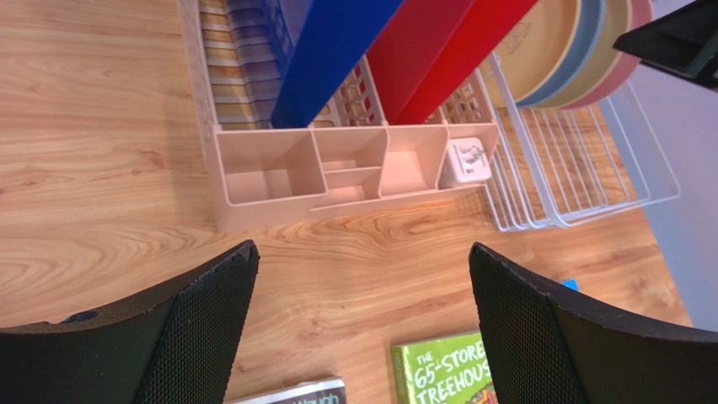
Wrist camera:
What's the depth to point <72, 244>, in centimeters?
I'd say 29.7 centimeters.
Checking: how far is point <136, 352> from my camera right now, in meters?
Roughly 0.071 meters.
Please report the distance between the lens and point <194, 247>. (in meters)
I'd say 0.336 meters.
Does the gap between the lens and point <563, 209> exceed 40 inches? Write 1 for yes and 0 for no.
0
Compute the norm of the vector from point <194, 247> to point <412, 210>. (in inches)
Roughly 9.9 inches.
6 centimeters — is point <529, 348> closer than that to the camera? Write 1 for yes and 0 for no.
0
